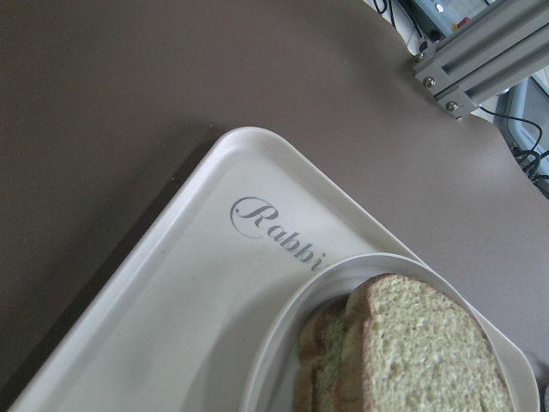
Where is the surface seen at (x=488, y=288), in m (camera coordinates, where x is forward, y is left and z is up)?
(0.324, -0.174, -0.065)

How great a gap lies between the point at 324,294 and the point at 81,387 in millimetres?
127

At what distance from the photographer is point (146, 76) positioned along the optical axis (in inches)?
8.68

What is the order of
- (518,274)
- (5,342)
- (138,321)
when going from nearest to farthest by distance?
(5,342) < (138,321) < (518,274)

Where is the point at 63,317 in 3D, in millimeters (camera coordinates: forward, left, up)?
(165, 87, -45)

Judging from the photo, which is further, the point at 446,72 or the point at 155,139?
the point at 446,72

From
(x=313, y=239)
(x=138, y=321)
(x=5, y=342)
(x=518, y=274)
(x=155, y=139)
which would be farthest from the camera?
(x=518, y=274)

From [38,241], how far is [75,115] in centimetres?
6.4

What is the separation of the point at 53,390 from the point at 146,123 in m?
0.13

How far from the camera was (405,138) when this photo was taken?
328 mm

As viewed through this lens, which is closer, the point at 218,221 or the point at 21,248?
the point at 21,248

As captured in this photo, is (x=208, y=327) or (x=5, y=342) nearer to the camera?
(x=5, y=342)

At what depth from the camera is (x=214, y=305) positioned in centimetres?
19.8

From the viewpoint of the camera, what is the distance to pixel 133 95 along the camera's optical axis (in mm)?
213

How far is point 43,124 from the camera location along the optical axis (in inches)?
7.27

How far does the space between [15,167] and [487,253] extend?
1.121 ft

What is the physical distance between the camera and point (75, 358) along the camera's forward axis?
15.9cm

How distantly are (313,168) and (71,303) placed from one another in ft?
0.50

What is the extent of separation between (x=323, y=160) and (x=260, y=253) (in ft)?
0.28

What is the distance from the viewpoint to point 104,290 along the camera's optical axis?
16.8 cm

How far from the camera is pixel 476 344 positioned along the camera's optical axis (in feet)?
0.69

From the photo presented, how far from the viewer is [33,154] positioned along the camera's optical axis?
0.18m

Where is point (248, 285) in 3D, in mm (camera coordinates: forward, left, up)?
(211, 14, -41)
